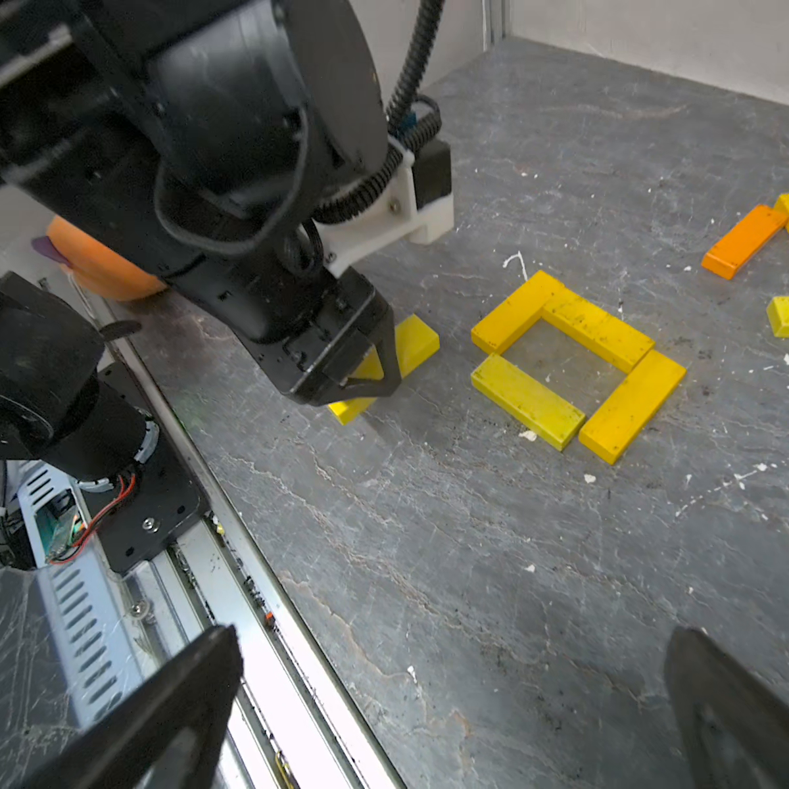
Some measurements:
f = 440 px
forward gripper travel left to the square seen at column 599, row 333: 277 millimetres.
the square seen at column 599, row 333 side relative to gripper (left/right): Right.
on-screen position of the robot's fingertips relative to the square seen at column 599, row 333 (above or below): Below.
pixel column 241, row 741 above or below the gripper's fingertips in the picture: Below.
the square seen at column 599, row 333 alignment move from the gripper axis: 110 millimetres right; 29 millimetres down.
